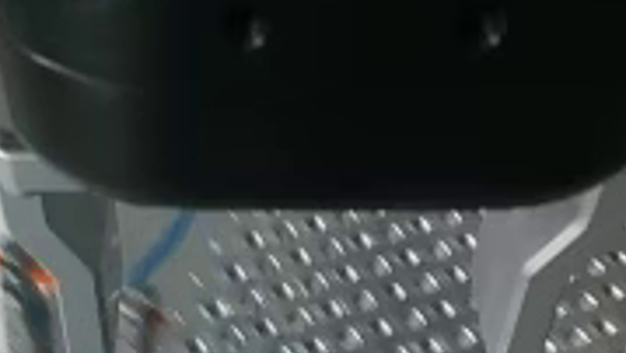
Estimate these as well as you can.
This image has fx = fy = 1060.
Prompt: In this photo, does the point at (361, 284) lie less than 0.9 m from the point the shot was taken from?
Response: yes

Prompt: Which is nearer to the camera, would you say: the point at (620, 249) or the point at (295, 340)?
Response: the point at (295, 340)

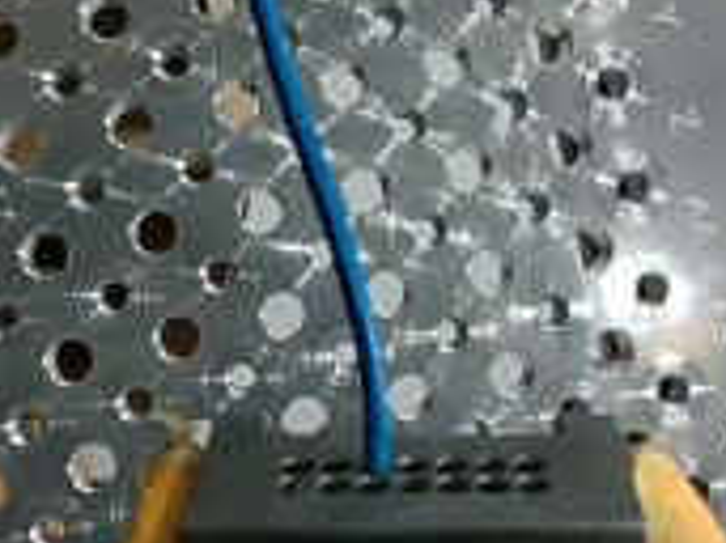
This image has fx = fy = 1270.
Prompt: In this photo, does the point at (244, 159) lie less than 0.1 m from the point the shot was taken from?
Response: no

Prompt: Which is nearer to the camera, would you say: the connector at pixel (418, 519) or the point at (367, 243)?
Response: the connector at pixel (418, 519)

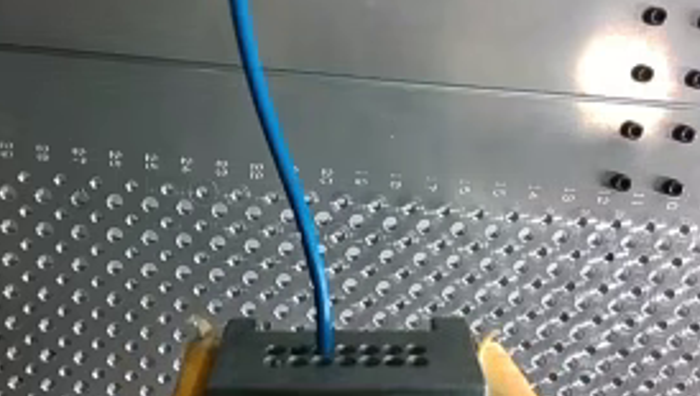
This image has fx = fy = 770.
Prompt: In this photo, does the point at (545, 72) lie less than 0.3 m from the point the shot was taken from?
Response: no

